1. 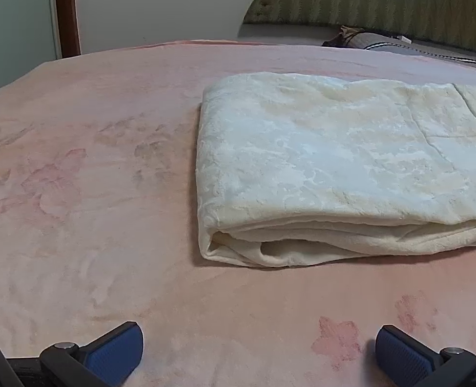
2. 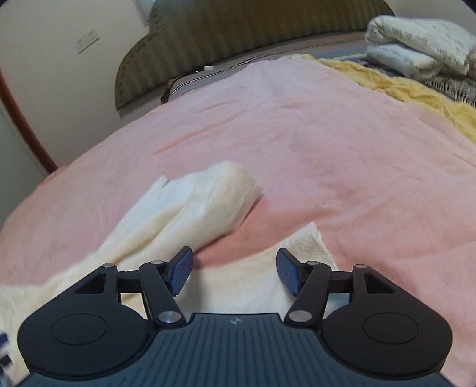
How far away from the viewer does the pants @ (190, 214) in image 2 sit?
166 mm from the camera.

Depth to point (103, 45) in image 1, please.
Point (103, 45) in image 1 sits about 1607 mm away.

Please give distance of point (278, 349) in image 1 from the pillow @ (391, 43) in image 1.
Roughly 1371 mm in a straight line.

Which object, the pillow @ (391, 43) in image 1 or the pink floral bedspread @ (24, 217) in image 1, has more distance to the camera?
The pillow is more distant.

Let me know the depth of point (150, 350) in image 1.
Approximately 149 mm.

